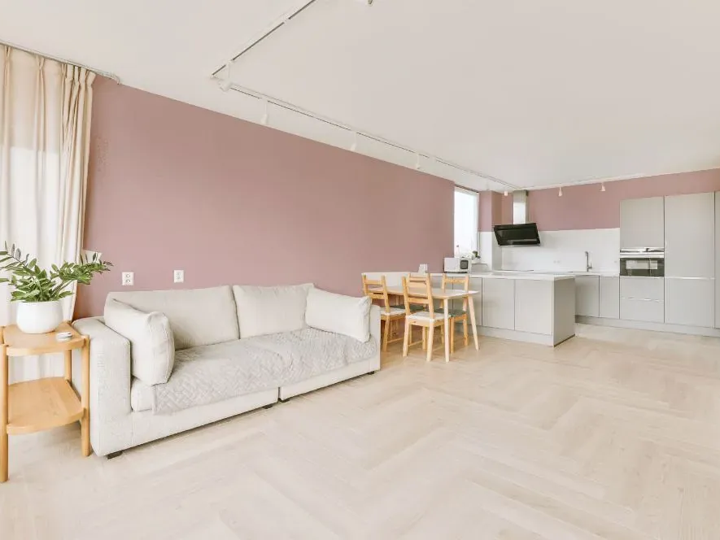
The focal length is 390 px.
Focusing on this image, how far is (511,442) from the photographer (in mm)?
2247

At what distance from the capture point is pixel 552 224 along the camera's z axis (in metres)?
7.01

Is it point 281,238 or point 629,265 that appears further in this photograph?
point 629,265

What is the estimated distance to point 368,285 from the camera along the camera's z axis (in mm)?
4952

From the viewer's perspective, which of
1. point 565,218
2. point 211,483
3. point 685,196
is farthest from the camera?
point 565,218

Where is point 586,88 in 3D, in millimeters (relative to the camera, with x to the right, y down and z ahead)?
(1774, -1418, 2964)

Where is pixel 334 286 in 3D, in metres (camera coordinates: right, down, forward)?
(-0.29, 0.20, 4.58)

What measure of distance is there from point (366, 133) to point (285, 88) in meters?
1.20

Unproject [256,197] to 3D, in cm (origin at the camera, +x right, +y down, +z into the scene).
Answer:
(-101, -71, 385)

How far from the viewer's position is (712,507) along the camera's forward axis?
162 cm

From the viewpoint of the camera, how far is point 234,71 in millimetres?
2859

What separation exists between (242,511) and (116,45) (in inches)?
110

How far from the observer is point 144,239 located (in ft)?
10.4

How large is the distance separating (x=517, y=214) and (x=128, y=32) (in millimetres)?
6475

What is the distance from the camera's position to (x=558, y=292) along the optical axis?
4695mm

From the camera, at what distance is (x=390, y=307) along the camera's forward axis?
15.5 feet

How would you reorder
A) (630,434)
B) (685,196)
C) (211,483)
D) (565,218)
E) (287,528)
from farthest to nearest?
1. (565,218)
2. (685,196)
3. (630,434)
4. (211,483)
5. (287,528)

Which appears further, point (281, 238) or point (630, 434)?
point (281, 238)

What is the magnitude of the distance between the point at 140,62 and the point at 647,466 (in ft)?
12.9

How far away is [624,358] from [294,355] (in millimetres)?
3573

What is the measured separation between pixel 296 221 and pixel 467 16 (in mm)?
2564

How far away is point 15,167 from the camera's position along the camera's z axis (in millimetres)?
2620
